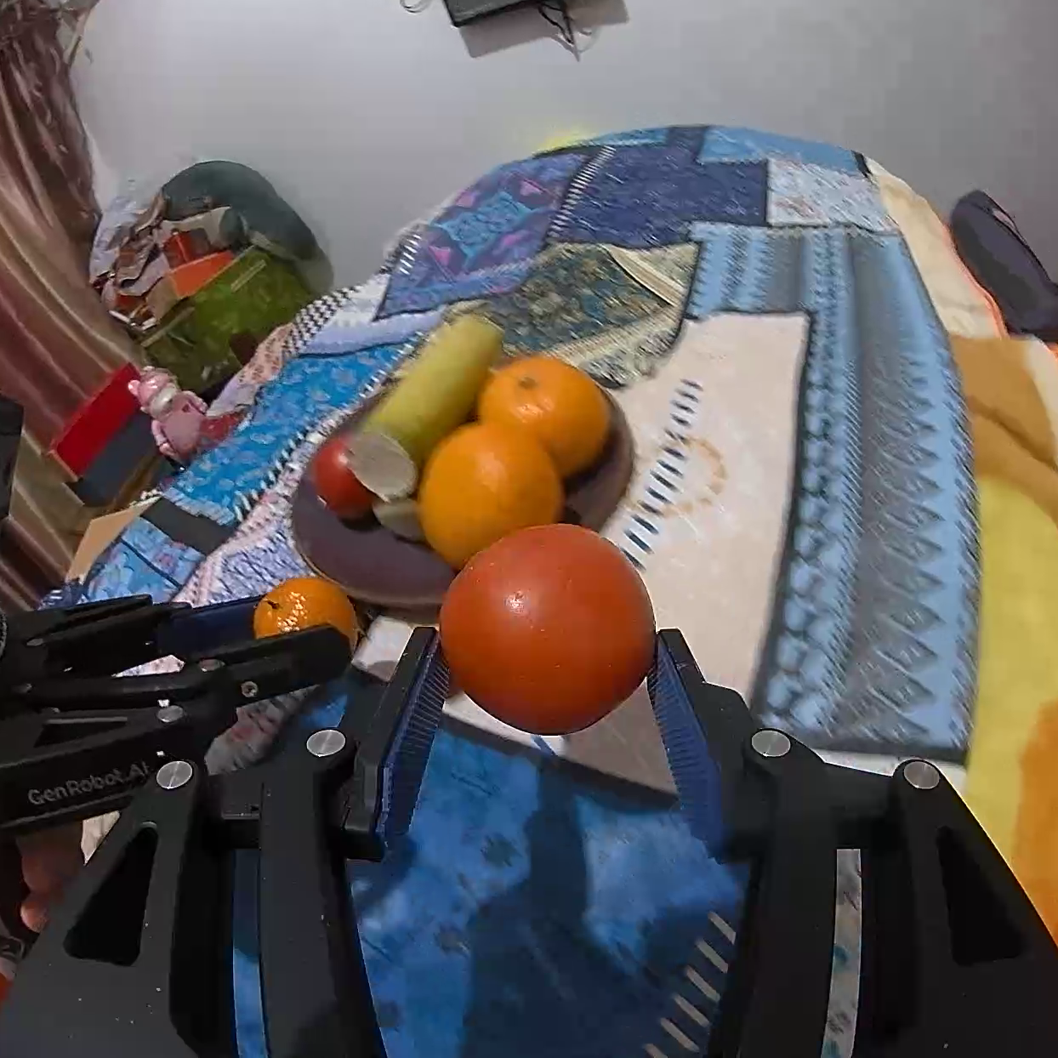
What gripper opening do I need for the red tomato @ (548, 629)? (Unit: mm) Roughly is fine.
44 mm
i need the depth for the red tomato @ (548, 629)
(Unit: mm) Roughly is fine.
96 mm
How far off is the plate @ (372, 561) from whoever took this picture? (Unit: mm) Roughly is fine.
260 mm
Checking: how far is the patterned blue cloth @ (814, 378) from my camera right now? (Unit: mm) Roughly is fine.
239 mm
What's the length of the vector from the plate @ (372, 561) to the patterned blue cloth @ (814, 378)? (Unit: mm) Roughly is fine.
247 mm
